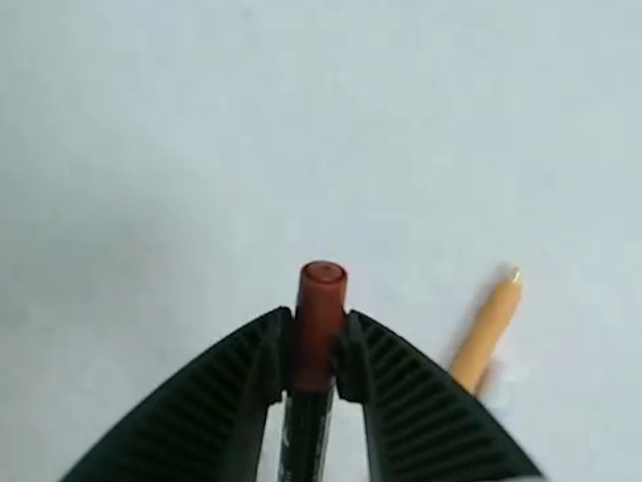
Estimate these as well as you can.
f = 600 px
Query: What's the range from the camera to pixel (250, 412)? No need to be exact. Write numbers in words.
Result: eleven centimetres
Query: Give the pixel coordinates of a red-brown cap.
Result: (319, 301)
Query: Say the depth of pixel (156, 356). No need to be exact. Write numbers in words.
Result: twenty-four centimetres
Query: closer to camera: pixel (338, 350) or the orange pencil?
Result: pixel (338, 350)
